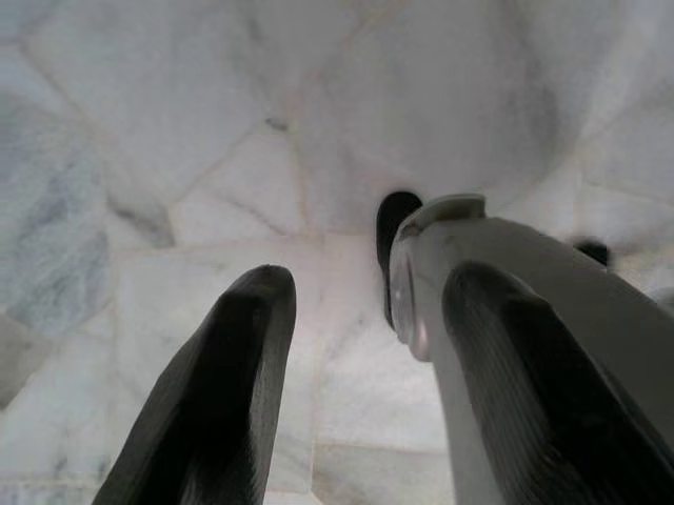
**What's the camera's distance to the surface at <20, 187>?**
The depth is 653 millimetres.

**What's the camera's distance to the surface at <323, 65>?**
The depth is 598 millimetres.

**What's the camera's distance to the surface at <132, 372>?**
The depth is 683 millimetres.

